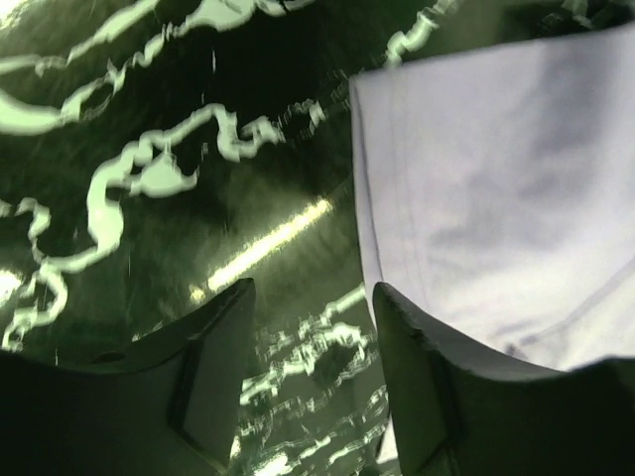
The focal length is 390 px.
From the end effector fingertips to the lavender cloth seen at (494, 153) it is 0.103 meters.
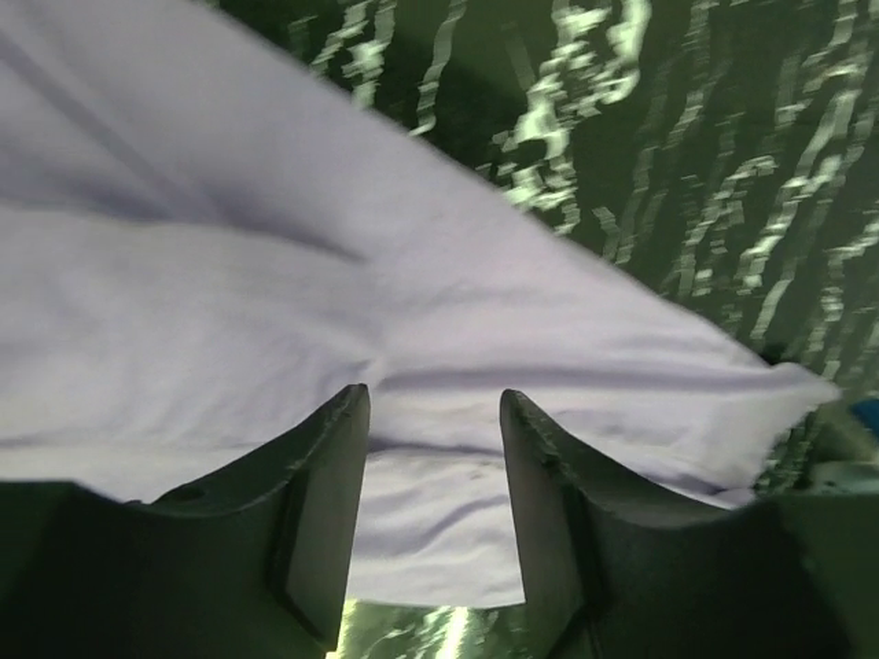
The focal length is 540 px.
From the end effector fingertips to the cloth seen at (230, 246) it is 0.113 meters.
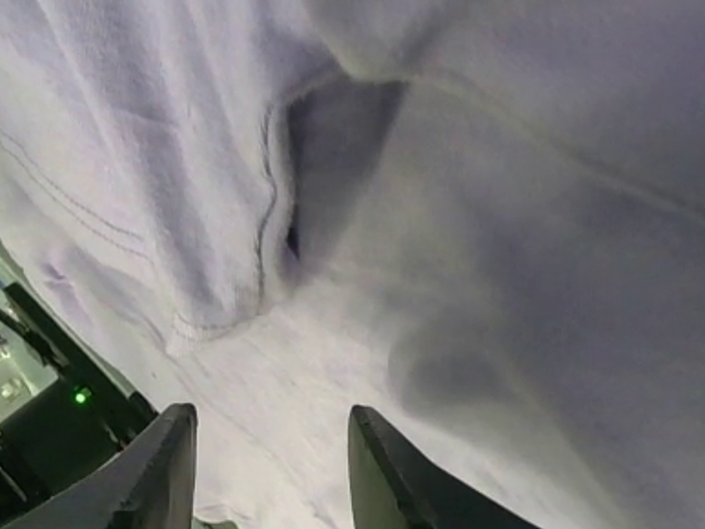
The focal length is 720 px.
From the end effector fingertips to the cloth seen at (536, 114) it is 0.084 meters.
